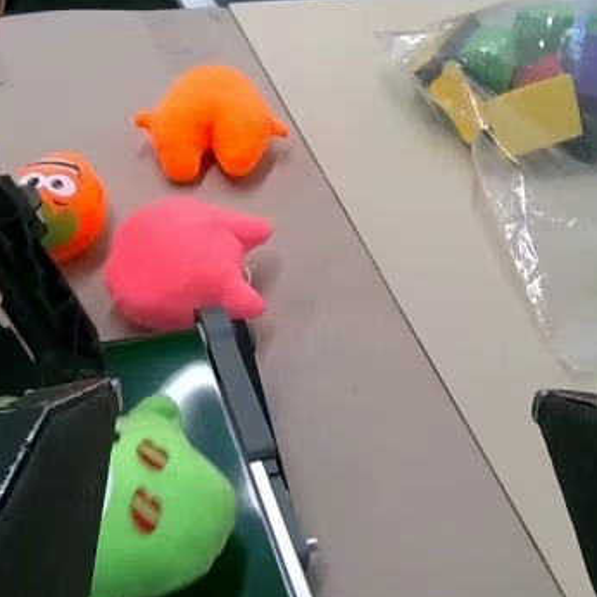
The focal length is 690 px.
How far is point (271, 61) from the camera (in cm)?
63.0
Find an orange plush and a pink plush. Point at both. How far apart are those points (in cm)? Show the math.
Orange plush: pixel (206, 119), depth ≈ 50.2 cm
Pink plush: pixel (185, 257), depth ≈ 39.6 cm
Gap in the image plane ≈ 11.8 cm
Depth gap = 50.2 - 39.6 = 10.6 cm
Total distance = sqrt(gap in the image plane^2 + depth gap^2) = sqrt(11.8^2 + 10.6^2) = 15.9 cm
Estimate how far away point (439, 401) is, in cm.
41.0
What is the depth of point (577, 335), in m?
0.449
